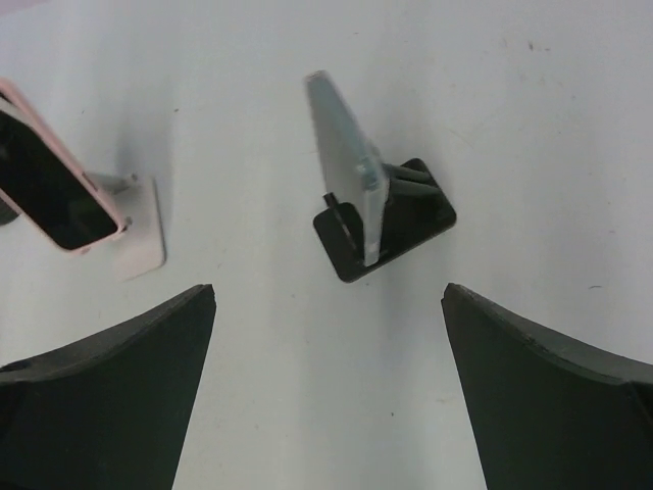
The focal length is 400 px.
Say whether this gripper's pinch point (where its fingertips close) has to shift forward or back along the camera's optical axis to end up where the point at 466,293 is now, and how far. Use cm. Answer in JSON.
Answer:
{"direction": "back", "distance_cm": 2.1}

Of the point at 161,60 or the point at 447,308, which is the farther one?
the point at 161,60

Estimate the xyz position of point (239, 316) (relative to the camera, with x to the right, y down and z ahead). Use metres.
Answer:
(-0.088, 0.066, 0.380)

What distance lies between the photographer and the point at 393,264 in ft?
1.134

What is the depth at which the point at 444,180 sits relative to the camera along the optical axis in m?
0.346

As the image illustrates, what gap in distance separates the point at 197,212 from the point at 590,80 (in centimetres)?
38.1

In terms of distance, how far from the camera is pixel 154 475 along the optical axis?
10.0 centimetres

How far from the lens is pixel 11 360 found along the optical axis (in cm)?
45.7

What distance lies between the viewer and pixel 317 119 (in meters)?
0.220

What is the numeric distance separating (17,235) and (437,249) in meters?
0.511

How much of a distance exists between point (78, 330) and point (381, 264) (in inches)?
13.58

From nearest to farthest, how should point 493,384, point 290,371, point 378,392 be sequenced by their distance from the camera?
point 493,384 → point 378,392 → point 290,371

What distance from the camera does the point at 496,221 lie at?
1.071 feet

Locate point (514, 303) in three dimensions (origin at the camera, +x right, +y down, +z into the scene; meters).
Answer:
(0.143, 0.044, 0.310)

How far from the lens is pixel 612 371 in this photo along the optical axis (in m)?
0.069

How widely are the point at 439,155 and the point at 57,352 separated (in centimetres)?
32.6

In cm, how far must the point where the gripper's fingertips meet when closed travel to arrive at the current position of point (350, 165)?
7.4

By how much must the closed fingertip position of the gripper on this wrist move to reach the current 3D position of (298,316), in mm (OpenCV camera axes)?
(-28, 46, 213)

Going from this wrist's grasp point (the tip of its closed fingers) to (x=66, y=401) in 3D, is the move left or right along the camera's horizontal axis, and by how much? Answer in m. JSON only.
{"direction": "left", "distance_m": 0.044}

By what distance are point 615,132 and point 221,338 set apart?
38.1 centimetres

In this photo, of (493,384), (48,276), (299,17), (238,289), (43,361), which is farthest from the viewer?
(48,276)

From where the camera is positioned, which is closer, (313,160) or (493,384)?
(493,384)

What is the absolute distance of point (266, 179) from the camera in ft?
1.318

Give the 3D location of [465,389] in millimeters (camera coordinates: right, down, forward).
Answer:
(43, 45, 127)

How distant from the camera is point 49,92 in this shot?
21.09 inches

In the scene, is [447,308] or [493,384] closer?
[493,384]

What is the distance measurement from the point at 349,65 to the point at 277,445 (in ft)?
1.195
